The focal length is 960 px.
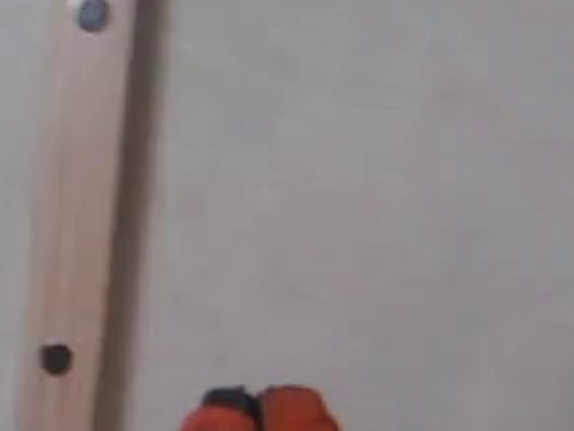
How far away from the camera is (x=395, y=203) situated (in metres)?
0.205

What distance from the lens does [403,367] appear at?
0.209m

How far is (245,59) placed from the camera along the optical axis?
0.674ft

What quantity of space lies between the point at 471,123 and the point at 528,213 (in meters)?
0.022

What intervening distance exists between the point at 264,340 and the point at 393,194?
0.043 meters

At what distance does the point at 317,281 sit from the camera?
209mm

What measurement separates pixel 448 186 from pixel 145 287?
0.230 ft

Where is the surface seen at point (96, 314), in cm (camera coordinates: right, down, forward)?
(-4.3, 2.2, 21.6)

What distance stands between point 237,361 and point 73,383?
3.8cm

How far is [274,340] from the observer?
0.212 m

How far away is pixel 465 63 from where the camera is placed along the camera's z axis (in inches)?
7.86

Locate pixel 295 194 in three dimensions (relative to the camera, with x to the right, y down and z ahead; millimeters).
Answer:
(2, -5, 207)

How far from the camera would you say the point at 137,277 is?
0.214 meters

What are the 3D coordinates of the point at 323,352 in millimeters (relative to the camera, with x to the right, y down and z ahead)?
(8, 30, 211)

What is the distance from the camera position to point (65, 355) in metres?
0.218

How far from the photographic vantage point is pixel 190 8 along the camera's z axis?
206mm
